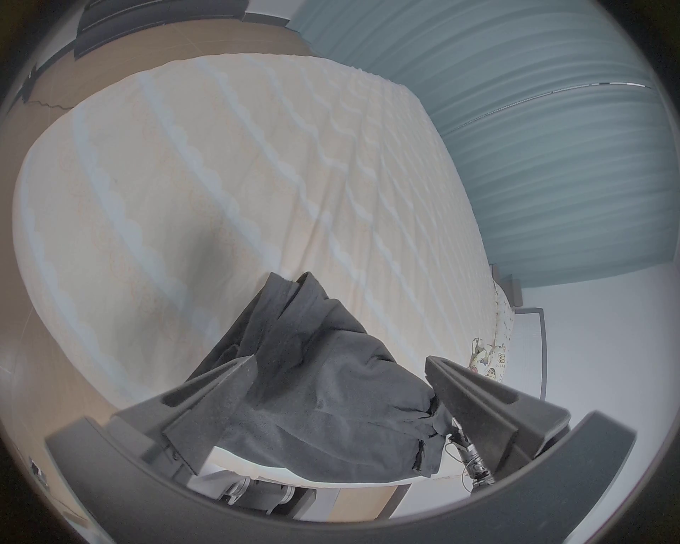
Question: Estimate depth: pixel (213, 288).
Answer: Pixel (213, 288) sits about 12.3 centimetres away.

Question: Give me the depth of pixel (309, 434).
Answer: It's roughly 13.1 centimetres from the lens.

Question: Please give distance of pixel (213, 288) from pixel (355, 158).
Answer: I get 26.3 centimetres.

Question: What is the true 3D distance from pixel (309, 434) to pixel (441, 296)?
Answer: My estimate is 38.8 centimetres.

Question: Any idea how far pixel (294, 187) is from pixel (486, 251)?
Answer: Estimated: 198.0 centimetres.

